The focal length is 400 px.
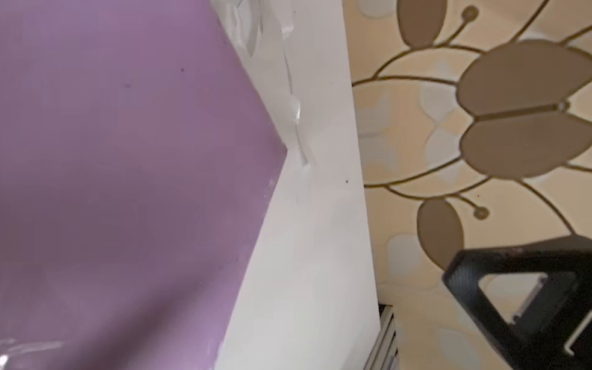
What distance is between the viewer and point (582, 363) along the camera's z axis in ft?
0.734

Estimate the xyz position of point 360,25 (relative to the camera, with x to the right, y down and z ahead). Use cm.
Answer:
(7.9, -20.0, 59.3)

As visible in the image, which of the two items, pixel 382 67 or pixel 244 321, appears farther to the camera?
pixel 382 67

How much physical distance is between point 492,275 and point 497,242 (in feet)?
1.381

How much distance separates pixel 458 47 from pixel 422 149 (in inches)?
4.82

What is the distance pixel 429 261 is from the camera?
2.078 feet

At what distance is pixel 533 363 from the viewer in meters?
0.228

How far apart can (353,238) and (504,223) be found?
0.698ft

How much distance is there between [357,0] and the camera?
1.924ft

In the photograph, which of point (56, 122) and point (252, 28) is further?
point (252, 28)

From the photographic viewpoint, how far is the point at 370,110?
0.614 metres

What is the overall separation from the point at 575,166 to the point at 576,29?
141 mm

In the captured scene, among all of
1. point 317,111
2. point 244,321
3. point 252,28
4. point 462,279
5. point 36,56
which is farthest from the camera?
point 317,111

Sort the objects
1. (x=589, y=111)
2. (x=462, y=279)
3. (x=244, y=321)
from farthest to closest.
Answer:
(x=589, y=111) → (x=244, y=321) → (x=462, y=279)

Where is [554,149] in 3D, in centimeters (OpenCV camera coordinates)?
(29.3, -3.5, 55.1)

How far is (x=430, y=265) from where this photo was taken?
0.636 meters

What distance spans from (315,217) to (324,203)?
1.20 inches

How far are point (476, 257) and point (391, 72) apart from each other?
426 mm

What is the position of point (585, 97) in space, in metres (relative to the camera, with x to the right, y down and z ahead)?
(0.309, -0.087, 0.530)

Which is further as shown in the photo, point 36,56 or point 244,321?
point 244,321

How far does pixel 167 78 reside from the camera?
162 millimetres

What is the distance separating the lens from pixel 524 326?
0.753ft

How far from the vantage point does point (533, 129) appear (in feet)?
1.817
